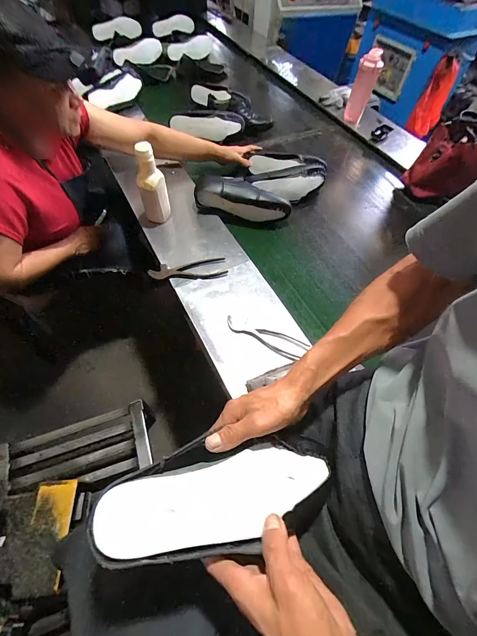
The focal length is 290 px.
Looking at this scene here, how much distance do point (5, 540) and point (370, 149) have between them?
179.3 centimetres

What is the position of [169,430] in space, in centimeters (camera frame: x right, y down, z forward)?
(-27.9, 45.5, 117.6)

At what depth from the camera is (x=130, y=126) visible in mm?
878

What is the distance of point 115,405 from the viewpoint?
143.1cm

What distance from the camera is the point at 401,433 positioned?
1.004 feet

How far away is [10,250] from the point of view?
0.74m

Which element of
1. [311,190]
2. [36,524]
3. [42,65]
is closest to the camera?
[42,65]

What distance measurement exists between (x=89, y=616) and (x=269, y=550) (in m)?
0.27

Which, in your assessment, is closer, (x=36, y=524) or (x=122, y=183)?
(x=36, y=524)

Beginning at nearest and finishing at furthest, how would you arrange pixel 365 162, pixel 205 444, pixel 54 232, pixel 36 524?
1. pixel 205 444
2. pixel 36 524
3. pixel 54 232
4. pixel 365 162

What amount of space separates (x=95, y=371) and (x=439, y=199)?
5.148ft

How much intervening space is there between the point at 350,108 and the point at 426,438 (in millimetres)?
1481

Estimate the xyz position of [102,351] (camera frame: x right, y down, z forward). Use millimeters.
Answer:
(-640, 158, 1370)

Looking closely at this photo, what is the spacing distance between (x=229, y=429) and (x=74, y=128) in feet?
2.60

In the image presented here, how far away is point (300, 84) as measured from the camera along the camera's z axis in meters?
1.69

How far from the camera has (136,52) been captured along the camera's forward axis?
1416 mm

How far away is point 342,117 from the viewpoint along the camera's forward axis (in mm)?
1305

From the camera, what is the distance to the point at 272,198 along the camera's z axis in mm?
840

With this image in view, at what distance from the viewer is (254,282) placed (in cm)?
77.0

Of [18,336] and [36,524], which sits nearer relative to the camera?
[36,524]

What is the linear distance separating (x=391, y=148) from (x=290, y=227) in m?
0.74

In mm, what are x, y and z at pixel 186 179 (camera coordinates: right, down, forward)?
(-176, -468, 983)

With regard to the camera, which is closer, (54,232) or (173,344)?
(54,232)
